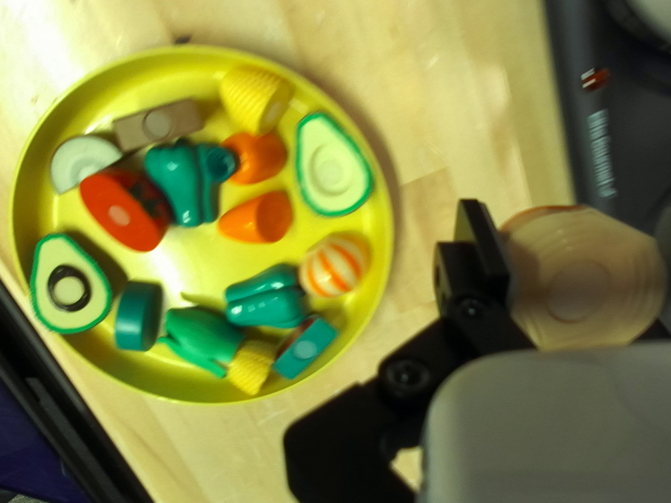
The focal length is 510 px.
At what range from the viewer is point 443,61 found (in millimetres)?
336

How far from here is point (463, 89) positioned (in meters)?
0.34

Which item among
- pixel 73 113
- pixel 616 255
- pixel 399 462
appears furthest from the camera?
pixel 399 462

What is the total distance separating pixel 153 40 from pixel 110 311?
0.20m

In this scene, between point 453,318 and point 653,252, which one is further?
point 653,252

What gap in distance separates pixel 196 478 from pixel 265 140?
0.30 m

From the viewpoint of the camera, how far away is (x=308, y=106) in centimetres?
33.5

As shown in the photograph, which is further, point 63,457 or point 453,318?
point 63,457

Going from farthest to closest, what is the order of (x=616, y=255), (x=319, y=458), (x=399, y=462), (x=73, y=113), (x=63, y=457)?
(x=399, y=462)
(x=63, y=457)
(x=73, y=113)
(x=616, y=255)
(x=319, y=458)

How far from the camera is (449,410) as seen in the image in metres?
0.07

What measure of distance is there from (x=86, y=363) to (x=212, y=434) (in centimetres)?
12.0

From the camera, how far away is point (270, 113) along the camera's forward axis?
0.32m

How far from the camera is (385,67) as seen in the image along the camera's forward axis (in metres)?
0.34

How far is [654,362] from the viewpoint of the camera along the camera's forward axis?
7.3cm

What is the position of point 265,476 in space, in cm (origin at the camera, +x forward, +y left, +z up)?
(45.1, 6.1, -19.6)

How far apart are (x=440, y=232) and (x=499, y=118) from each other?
91 millimetres

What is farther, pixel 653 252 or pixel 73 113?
pixel 73 113

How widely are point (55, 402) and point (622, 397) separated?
17.59 inches

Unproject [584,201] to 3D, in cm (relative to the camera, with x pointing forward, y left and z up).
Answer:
(32.0, -16.0, 3.2)

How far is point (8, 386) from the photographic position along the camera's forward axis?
38.6 centimetres

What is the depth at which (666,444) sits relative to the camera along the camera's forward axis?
61 millimetres

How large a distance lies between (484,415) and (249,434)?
40.1 centimetres

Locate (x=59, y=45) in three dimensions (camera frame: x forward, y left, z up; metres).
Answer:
(0.328, 0.172, 0.129)
